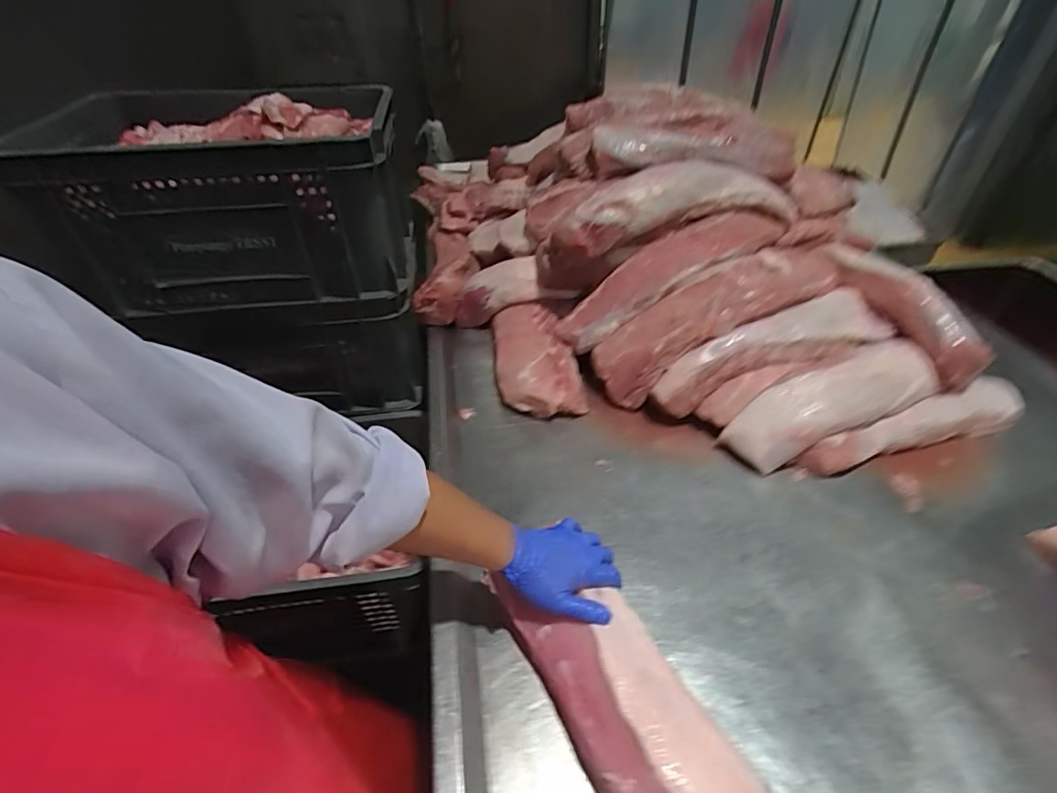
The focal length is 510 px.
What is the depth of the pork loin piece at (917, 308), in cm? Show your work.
Edges: (832, 243), (970, 383)
Actual span ≈ 35.0 cm
Span in pixels = √((970 - 832)² + (383 - 243)²) = 197 px
Depth = focal length × actual span / span in pixels = 510 × 35.0 / 197 = 90.6 cm
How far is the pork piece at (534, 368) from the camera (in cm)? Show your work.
Edges: (541, 302), (541, 419)
Actual span ≈ 22.0 cm
Span in pixels = 419 - 302 = 117 px
Depth = focal length × actual span / span in pixels = 510 × 22.0 / 117 = 95.9 cm
